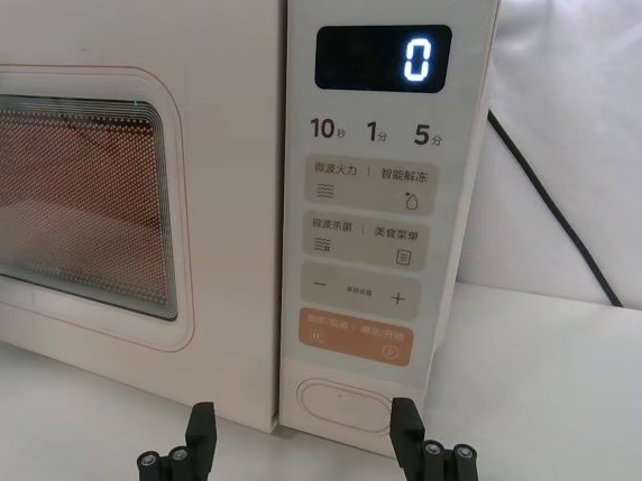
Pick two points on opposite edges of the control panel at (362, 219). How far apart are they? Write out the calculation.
Real size ≈ 8.1 cm
Endpoints: (285, 216), (464, 223)
Size in pixels = √((464 - 285)² + (223 - 216)²) = 179 px
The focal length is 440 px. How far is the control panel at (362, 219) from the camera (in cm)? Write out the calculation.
Depth = focal length · real size / size in pixels = 440 · 8.1 / 179 = 19.9 cm
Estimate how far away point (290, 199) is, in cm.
21.1
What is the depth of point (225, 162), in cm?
21.7
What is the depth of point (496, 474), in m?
0.26
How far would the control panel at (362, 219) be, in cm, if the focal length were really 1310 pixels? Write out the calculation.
Depth = focal length · real size / size in pixels = 1310 · 8.1 / 179 = 59.3 cm
